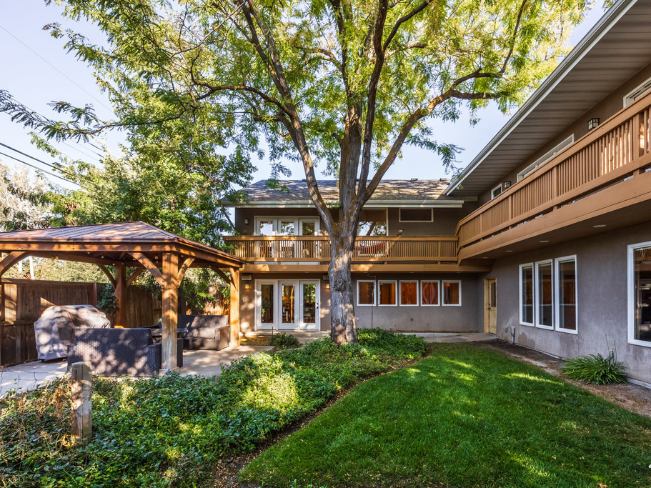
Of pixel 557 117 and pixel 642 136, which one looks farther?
pixel 557 117

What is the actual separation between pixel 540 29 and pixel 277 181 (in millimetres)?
8135

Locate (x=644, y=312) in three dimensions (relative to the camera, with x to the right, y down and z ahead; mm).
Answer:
(5578, 1203, 6429)

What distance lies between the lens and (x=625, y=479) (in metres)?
3.38

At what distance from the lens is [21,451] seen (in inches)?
118

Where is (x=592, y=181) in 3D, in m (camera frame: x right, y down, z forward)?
(4.39, -1.02, 6.04)

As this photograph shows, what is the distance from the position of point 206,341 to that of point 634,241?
961 centimetres

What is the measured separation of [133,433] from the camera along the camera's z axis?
3.79 metres

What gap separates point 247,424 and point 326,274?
9877 millimetres

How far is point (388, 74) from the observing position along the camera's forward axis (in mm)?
9836

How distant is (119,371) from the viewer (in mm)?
6665

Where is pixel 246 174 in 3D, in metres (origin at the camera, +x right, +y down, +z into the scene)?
(-2.85, -2.50, 12.81)

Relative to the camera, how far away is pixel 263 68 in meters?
9.93

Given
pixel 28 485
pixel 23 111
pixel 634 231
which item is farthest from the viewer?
pixel 23 111

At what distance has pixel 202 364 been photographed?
25.4ft

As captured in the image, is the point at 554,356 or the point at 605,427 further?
the point at 554,356

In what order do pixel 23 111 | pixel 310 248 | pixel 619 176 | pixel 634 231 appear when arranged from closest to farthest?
1. pixel 619 176
2. pixel 634 231
3. pixel 23 111
4. pixel 310 248

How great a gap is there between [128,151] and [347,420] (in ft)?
37.5

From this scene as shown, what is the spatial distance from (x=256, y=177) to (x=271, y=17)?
565 cm

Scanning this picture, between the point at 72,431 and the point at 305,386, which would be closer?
the point at 72,431

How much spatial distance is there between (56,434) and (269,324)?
1077cm

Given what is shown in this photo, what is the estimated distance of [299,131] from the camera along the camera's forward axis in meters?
9.37

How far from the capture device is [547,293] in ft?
31.4
